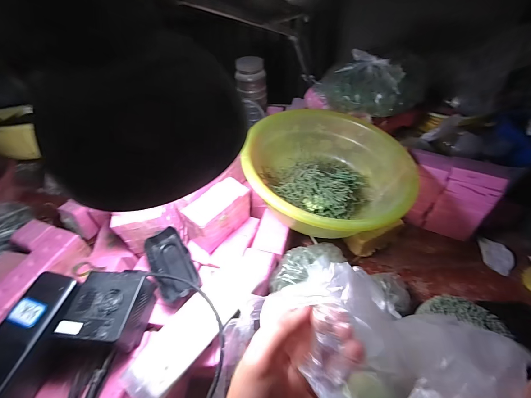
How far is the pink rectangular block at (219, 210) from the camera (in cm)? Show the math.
Edges: (189, 238), (245, 186)
Real size ≈ 11.6 cm
Size in the image = √((245 - 189)² + (238 - 186)²) = 76 px
Focal length ≈ 260 px
Distance = focal length · real size / size in the image = 260 · 11.6 / 76 = 39.7 cm
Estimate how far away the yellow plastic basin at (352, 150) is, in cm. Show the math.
Edges: (243, 172), (418, 172)
Real size ≈ 29.0 cm
Size in the image = 418 - 243 = 175 px
Distance = focal length · real size / size in the image = 260 · 29.0 / 175 = 43.1 cm
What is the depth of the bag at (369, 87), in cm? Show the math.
Edges: (314, 84), (424, 97)
Real size ≈ 22.4 cm
Size in the image = √((424 - 314)² + (97 - 84)²) = 111 px
Distance = focal length · real size / size in the image = 260 · 22.4 / 111 = 52.5 cm
